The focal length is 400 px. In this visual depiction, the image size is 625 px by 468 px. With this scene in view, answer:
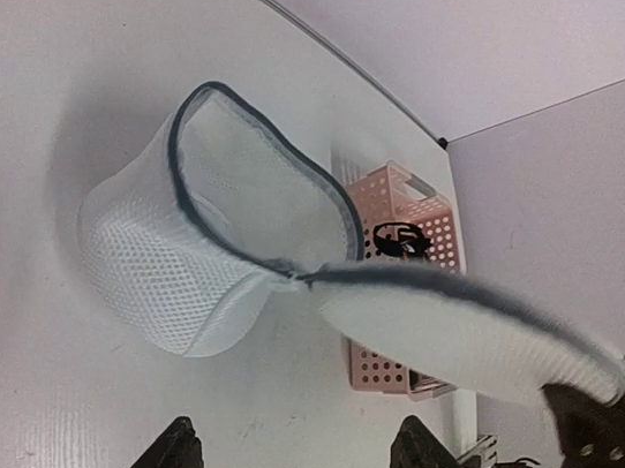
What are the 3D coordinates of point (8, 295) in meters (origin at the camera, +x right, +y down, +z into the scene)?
(-0.204, 0.041, 0.207)

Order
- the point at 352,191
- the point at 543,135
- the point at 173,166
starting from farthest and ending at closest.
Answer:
the point at 543,135
the point at 352,191
the point at 173,166

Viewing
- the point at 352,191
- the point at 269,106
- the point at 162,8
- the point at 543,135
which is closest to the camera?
the point at 162,8

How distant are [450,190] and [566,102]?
0.387 m

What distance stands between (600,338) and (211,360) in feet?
2.524

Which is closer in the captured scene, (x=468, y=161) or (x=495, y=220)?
(x=495, y=220)

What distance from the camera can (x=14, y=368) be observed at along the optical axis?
19.7cm

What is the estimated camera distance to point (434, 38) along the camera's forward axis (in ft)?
2.161

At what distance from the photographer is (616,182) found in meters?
0.684

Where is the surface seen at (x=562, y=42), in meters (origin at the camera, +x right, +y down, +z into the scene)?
(0.513, -0.392, 0.628)

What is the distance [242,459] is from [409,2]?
69.7cm

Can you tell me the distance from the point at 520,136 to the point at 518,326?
0.896 metres

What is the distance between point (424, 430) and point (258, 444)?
30.0cm

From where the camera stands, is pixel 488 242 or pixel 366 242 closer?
pixel 366 242

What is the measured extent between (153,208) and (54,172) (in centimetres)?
15.6

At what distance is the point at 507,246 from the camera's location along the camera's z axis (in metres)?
0.836

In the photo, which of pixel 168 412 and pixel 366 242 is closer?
pixel 168 412

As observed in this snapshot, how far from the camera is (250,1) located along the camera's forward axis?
490mm

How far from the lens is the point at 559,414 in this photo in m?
0.167

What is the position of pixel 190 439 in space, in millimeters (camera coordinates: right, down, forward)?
(-30, 51, 85)

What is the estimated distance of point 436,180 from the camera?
0.823 metres

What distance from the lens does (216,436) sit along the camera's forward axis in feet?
0.984

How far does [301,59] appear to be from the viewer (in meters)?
0.545
